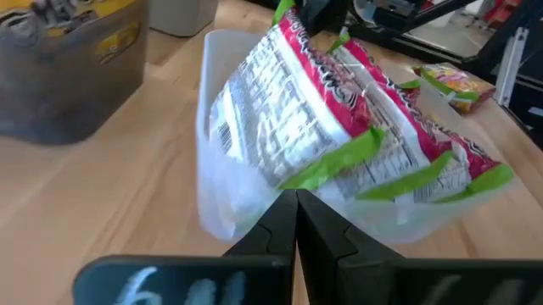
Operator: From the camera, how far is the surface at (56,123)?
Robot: I'd estimate 18.1 centimeters.
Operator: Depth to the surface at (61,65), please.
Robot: It's 16.1 centimeters away.
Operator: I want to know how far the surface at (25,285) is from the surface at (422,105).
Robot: 46.5 centimeters
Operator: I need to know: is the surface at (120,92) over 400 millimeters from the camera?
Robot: No.
